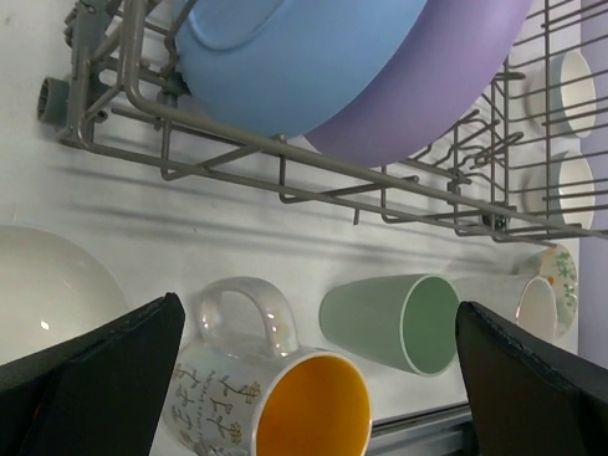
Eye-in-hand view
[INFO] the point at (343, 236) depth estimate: 44.9 cm
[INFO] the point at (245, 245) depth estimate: 38.4 cm
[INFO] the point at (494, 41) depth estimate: 21.7 cm
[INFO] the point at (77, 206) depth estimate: 31.1 cm
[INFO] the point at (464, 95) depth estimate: 23.0 cm
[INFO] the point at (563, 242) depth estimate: 74.7 cm
